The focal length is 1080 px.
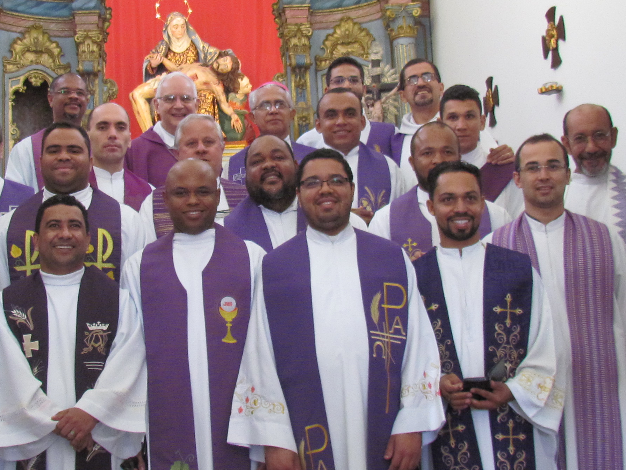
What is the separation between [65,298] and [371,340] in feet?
3.33

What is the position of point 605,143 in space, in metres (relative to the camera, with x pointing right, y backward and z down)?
(1.19, -4.48, -0.38)

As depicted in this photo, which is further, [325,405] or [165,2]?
[165,2]

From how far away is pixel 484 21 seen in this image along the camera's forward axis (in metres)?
7.81

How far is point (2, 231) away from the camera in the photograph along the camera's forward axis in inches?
167

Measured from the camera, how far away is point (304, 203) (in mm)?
3655

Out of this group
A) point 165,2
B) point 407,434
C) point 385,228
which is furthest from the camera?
point 165,2

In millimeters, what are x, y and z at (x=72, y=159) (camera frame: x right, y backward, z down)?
(-957, -4235, -300)

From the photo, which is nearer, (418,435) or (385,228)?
(418,435)

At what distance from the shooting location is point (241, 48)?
33.5ft

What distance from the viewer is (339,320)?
3520 millimetres

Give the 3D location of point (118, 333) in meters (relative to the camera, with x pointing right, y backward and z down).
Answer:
(-0.64, -3.52, 0.32)

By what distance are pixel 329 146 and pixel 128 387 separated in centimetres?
200

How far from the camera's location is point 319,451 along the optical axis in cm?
341

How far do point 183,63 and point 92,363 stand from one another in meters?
6.43

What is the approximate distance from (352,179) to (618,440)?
1256 mm

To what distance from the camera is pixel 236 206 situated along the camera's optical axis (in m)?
4.41

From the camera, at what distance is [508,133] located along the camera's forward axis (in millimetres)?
7193

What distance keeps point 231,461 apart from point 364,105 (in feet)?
12.5

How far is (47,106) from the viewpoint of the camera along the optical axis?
937cm

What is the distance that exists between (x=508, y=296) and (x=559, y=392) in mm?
345

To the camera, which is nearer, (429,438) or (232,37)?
(429,438)

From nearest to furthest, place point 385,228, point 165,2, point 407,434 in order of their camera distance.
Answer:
point 407,434, point 385,228, point 165,2
